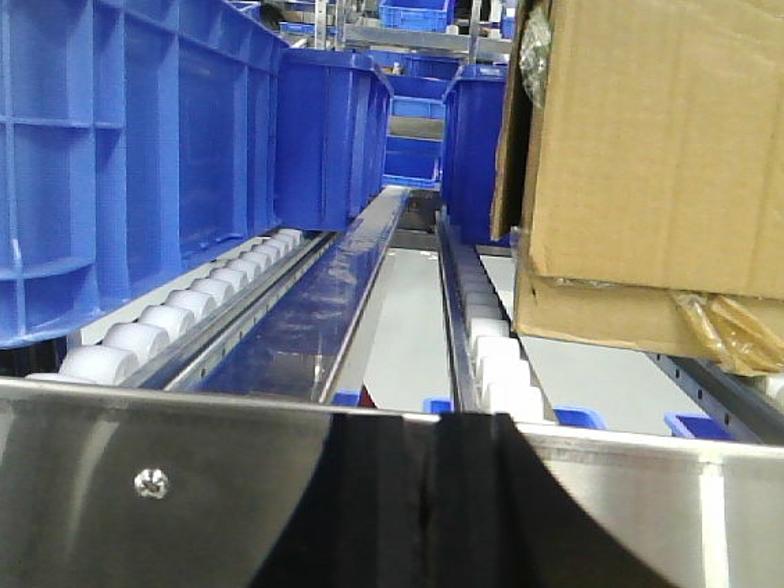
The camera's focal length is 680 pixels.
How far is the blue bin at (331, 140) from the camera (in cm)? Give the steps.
Physical size ≈ 16.8 cm
Edge pixels: (327, 229), (336, 51)
Size in the image = √((336 - 327)² + (229 - 51)²) = 178 px
Distance from the camera = focal length × physical size / size in the image = 680 × 16.8 / 178 = 64.2 cm
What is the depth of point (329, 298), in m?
0.341
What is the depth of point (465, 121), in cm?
65.5
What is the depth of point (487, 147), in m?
0.660
